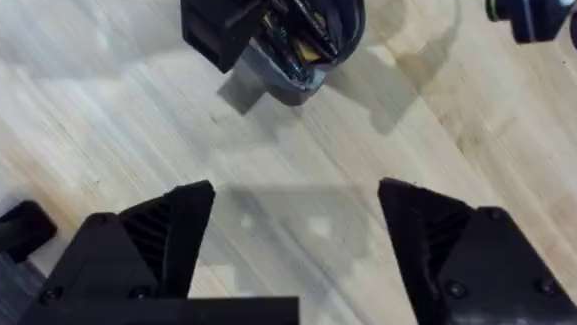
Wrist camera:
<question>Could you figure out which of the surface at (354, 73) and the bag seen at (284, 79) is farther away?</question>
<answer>surface at (354, 73)</answer>
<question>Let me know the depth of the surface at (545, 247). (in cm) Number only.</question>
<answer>46</answer>
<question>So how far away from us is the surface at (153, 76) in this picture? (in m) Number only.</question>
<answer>0.40</answer>
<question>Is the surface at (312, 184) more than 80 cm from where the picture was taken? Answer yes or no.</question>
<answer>no</answer>
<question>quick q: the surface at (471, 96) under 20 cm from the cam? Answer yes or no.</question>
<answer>no</answer>
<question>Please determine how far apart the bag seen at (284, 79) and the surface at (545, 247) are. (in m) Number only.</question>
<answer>0.40</answer>
